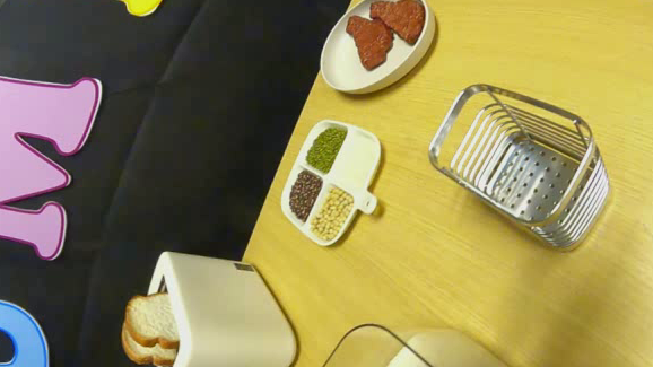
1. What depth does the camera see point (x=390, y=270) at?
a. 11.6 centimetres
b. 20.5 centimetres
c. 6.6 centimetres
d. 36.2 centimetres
d
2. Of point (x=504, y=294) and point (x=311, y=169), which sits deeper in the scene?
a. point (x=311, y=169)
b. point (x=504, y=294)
a
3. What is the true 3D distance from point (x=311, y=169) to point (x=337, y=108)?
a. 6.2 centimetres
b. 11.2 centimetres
b
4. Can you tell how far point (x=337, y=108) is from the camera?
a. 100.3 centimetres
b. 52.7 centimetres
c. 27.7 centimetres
b
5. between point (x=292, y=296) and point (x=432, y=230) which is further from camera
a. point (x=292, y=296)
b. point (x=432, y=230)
a
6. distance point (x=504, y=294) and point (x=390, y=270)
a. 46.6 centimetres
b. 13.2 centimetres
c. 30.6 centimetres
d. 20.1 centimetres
b
